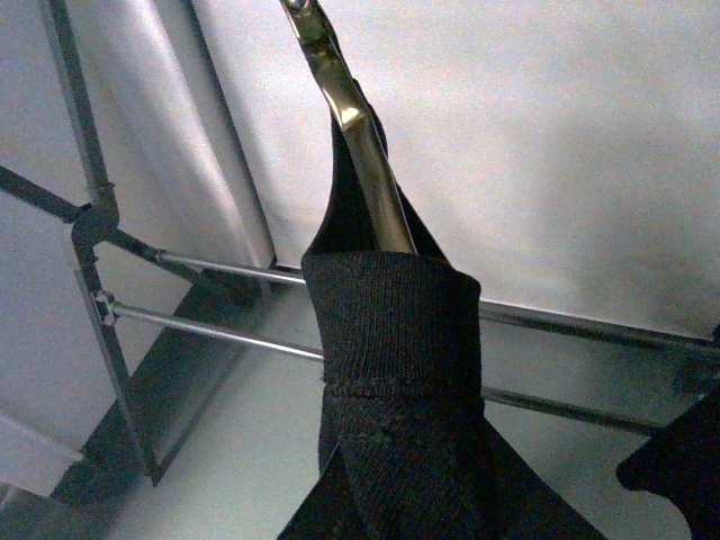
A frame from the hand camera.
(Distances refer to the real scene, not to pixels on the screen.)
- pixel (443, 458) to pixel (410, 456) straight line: 0.5 cm
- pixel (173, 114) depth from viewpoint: 115.6 cm
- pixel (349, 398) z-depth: 7.1 cm
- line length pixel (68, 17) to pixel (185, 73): 29.8 cm
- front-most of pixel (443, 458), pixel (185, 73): Pixel (443, 458)
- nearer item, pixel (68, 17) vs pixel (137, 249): Pixel (68, 17)
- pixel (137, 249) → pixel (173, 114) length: 36.3 cm
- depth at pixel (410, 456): 6.5 cm
